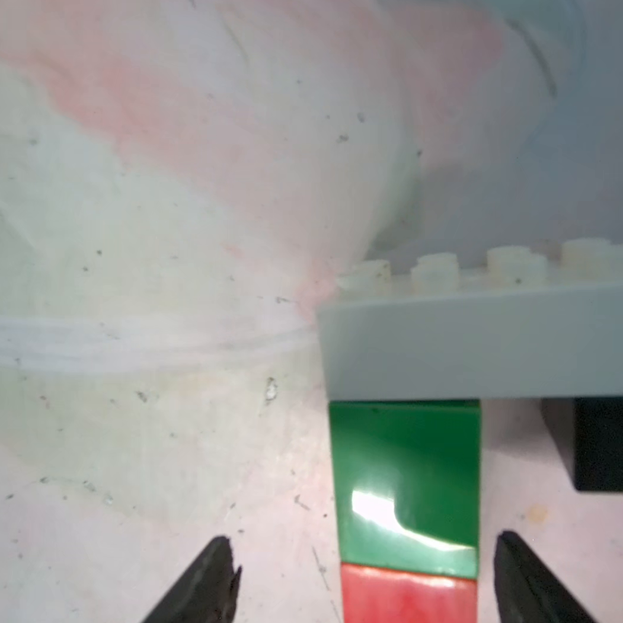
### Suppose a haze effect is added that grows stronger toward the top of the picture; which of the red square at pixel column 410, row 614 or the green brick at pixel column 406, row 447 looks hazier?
The green brick

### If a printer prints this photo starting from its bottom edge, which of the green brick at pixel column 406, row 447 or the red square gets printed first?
The red square

